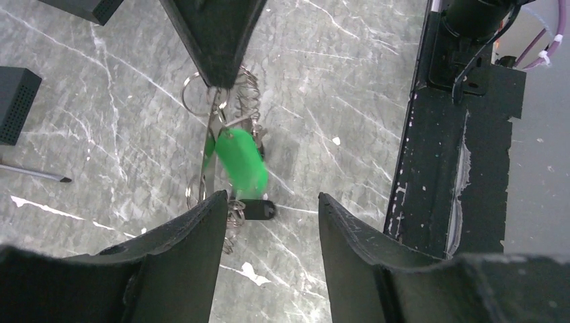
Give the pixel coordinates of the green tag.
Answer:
[240, 161]

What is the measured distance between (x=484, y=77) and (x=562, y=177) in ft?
0.458

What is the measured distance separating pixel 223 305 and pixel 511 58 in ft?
1.488

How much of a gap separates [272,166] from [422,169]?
17.1cm

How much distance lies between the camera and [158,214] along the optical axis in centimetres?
33.1

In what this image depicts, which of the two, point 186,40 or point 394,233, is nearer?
point 186,40

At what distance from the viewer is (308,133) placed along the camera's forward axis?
0.350 metres

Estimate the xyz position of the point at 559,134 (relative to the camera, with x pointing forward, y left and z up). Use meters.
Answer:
(0.330, -0.316, 0.033)

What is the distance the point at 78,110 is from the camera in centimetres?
37.8

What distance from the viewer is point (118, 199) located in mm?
339

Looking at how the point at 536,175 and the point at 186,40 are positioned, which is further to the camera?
the point at 536,175

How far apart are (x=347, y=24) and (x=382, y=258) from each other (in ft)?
1.296

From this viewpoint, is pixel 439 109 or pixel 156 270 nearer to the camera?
pixel 156 270

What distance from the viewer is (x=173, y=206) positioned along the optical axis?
0.332 m

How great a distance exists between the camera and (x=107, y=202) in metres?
0.338

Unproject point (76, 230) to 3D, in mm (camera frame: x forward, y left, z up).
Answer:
(330, 239, -77)

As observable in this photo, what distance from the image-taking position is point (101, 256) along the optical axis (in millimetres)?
68

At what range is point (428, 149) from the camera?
0.335 m
